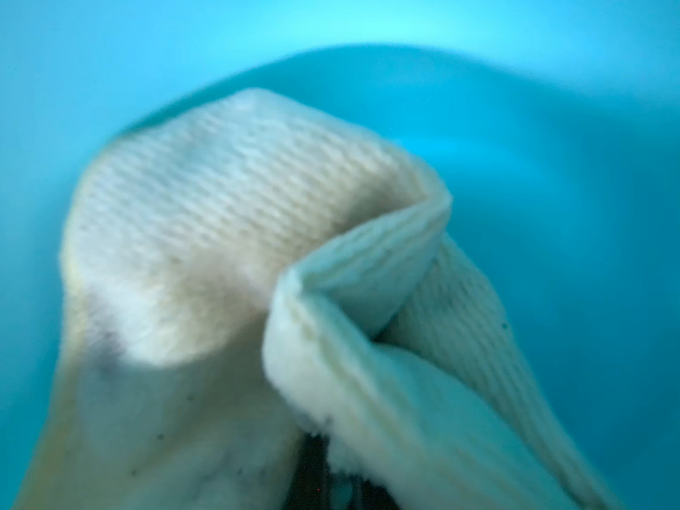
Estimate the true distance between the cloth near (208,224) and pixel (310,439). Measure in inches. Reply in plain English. The distance is about 2.1 inches.
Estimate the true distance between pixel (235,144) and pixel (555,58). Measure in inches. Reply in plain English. The distance is about 2.6 inches.
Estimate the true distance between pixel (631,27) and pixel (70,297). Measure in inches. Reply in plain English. The distance is about 4.9 inches.
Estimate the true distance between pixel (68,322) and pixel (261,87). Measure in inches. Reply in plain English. The distance is about 2.6 inches.
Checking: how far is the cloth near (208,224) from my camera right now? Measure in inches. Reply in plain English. About 2.4 inches from the camera.
